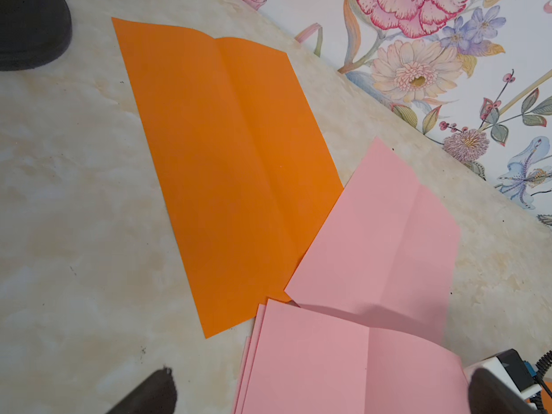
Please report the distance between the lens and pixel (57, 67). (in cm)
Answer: Somewhere near 28 cm.
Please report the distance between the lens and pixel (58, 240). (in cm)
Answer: Somewhere near 23 cm.
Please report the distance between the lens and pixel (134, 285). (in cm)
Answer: Somewhere near 24 cm.
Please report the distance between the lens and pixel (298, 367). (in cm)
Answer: Somewhere near 26 cm.
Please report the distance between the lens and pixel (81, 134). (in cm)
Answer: Somewhere near 27 cm.
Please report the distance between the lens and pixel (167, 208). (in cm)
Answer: Somewhere near 27 cm.
